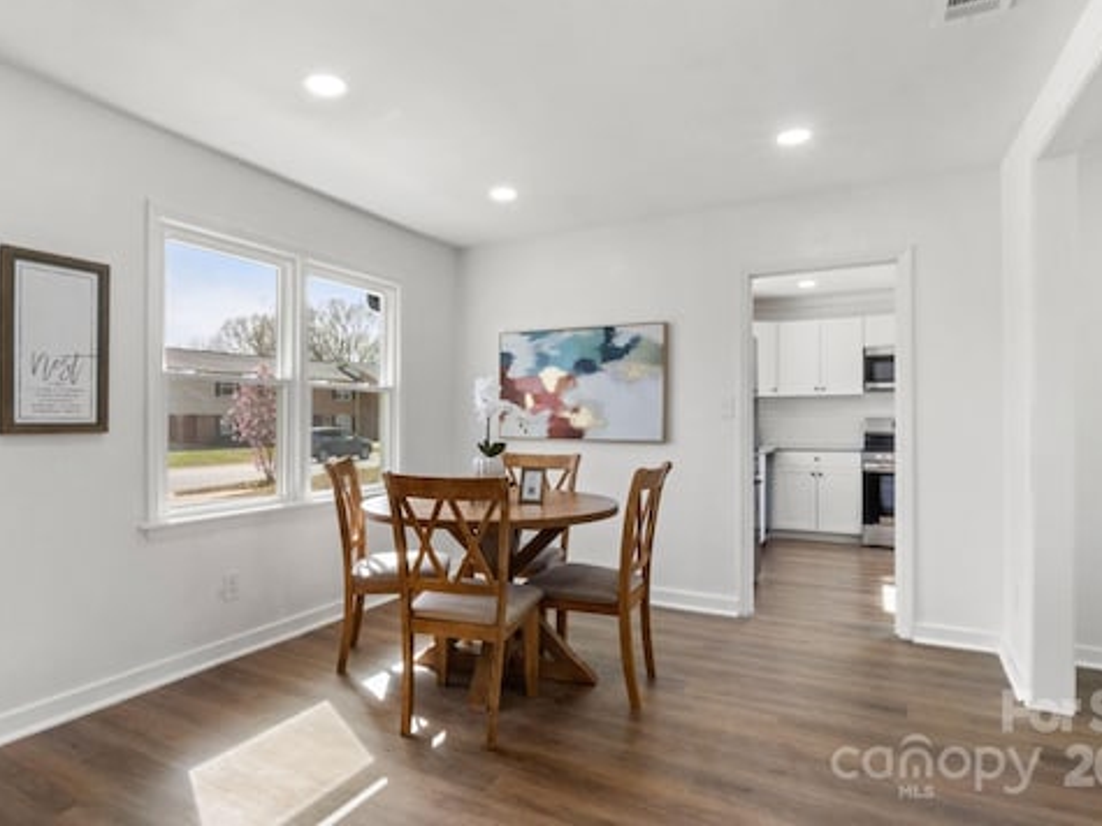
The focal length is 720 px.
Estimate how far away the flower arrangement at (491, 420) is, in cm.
341.6
